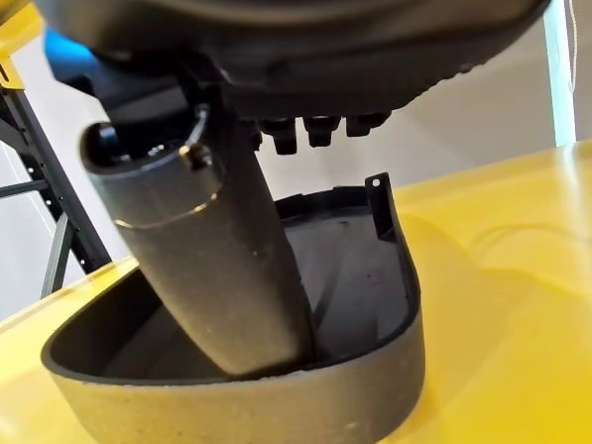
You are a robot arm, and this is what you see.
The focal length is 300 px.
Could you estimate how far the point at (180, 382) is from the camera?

0.07 m

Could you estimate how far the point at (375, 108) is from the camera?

0.07 m

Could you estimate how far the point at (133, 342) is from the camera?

0.17 m

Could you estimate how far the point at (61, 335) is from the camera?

0.13 m

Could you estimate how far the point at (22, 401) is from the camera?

0.19 m

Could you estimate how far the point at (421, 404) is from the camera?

0.12 m

